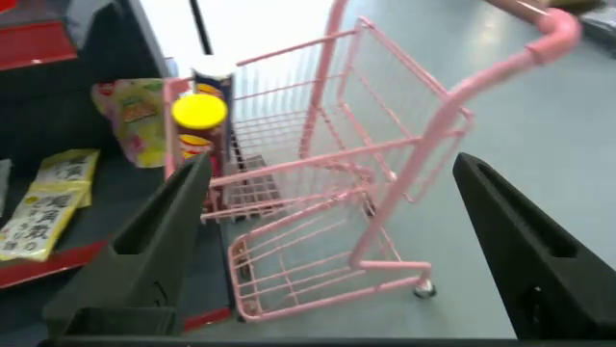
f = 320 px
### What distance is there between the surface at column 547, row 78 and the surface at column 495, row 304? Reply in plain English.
162.8 centimeters or so.

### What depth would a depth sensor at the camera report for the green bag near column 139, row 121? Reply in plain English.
70.2 centimeters from the camera.

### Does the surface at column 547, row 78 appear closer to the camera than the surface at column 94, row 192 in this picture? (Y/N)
N.

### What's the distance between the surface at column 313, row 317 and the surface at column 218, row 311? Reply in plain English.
Straight line: 33.1 centimeters.

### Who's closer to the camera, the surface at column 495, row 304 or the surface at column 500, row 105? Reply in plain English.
The surface at column 495, row 304 is closest.

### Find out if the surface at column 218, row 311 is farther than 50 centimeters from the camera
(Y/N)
Y.

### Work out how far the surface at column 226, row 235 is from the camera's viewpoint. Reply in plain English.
About 116.9 centimeters.

